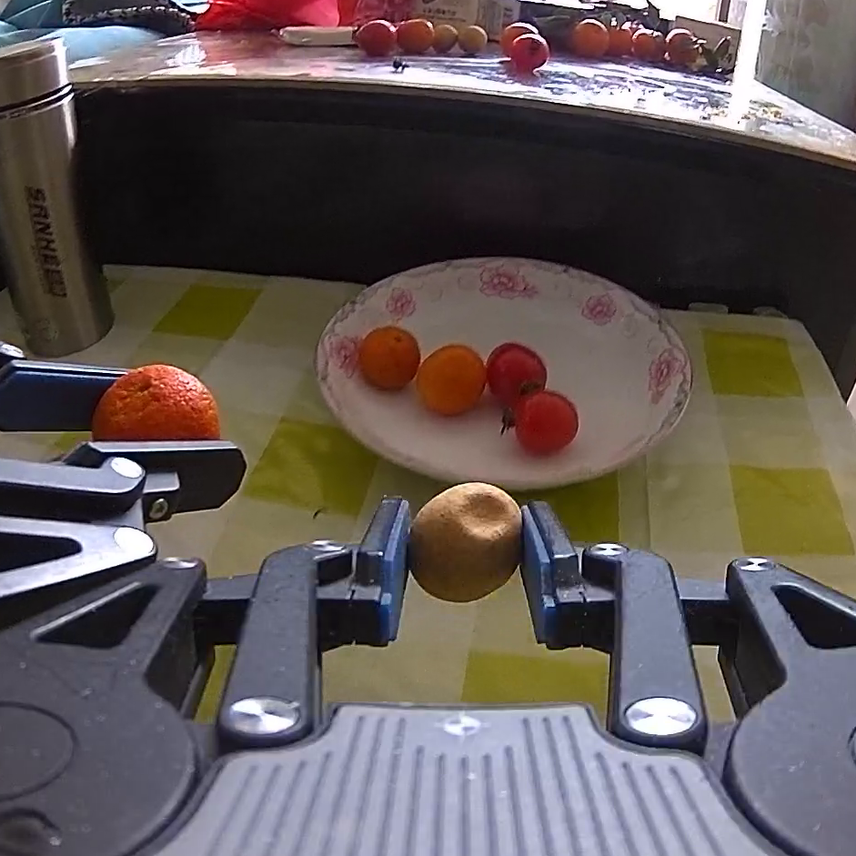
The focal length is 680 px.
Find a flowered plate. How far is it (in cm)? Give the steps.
Pixel: (669, 364)
Edge pixels: (315, 348), (689, 398)
Apparent span = sqrt((689 - 315)**2 + (398 - 348)**2) = 377 px
Actual span ~ 18.2 cm
Depth = focal length * actual span / apparent span = 680 * 18.2 / 377 = 32.8 cm
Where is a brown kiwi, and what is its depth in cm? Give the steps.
Pixel: (466, 541)
Edge pixels: (466, 483), (466, 602)
Apparent span = 602 - 483 = 119 px
Actual span ~ 2.5 cm
Depth = focal length * actual span / apparent span = 680 * 2.5 / 119 = 14.3 cm
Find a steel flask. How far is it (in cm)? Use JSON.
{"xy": [36, 209], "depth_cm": 32.0}
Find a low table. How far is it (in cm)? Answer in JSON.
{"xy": [755, 509], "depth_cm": 28.7}
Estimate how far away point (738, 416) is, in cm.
34.0
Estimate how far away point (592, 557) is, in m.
0.103
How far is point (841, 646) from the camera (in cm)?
7.0
